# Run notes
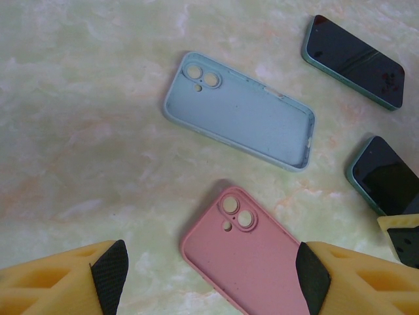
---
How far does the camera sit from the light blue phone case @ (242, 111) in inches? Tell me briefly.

Looks like 9.9 inches.

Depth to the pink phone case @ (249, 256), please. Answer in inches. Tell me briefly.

Around 8.5 inches.

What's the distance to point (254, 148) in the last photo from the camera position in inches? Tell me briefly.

About 9.7 inches.

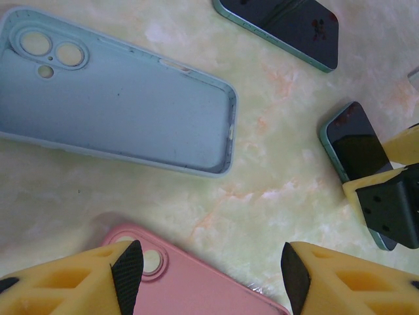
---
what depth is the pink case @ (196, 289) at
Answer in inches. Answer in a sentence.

I'd say 6.6 inches.

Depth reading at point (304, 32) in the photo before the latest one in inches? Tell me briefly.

Somewhere near 12.3 inches.

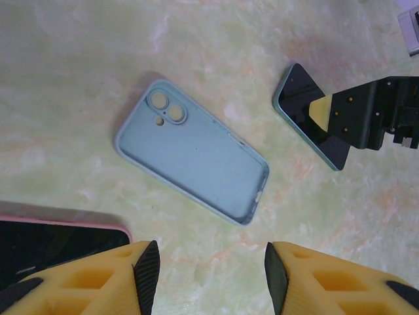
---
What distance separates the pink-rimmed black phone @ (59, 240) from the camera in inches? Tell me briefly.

6.5 inches, roughly.

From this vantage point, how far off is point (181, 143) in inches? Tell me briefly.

Somewhere near 9.0 inches.

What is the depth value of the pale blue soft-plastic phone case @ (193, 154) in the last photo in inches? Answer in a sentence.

Its depth is about 9.2 inches.

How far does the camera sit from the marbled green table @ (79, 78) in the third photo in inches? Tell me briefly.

Approximately 7.5 inches.

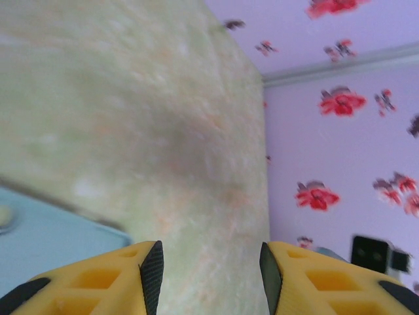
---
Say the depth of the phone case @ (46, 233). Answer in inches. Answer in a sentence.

Its depth is about 7.1 inches.

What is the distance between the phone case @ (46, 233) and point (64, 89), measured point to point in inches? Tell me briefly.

About 4.3 inches.

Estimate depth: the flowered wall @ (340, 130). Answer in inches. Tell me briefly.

28.3 inches.

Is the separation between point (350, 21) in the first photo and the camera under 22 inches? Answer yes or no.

Yes

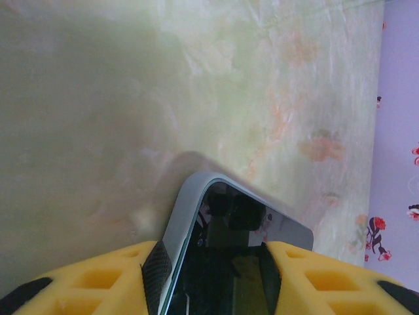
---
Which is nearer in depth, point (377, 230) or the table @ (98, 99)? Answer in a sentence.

It looks like the table @ (98, 99) is nearer.

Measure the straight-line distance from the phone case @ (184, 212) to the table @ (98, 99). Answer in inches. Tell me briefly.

Close to 2.1 inches.

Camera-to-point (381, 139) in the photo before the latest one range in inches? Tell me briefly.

About 26.6 inches from the camera.

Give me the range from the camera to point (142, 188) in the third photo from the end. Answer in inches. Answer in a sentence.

I'd say 8.2 inches.

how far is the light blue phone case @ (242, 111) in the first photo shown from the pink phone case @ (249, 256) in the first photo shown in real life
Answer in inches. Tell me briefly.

Roughly 5.2 inches.

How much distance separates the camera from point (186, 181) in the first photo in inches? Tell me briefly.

Looks like 8.7 inches.

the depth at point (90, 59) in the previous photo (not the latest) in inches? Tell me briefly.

Around 8.9 inches.

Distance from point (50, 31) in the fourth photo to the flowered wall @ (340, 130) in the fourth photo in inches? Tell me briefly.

roughly 28.3 inches

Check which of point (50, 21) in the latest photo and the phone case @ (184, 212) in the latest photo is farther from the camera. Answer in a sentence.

The phone case @ (184, 212) in the latest photo sits farther back.

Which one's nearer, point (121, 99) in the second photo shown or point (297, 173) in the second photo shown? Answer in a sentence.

It's point (121, 99) in the second photo shown.

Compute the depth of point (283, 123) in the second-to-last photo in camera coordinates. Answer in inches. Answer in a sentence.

It's roughly 31.2 inches from the lens.

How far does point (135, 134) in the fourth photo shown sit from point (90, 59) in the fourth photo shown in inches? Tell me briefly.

Estimated: 3.2 inches.

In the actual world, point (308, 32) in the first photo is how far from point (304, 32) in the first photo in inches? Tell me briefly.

0.4 inches

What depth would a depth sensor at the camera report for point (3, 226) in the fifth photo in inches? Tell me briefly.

Close to 2.5 inches.

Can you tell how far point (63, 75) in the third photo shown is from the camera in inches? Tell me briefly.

About 7.3 inches from the camera.

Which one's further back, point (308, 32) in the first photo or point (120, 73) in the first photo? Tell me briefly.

Point (308, 32) in the first photo.

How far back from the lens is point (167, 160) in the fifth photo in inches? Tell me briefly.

Around 4.1 inches.

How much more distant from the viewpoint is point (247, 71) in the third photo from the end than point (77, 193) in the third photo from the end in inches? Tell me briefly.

Roughly 3.8 inches.

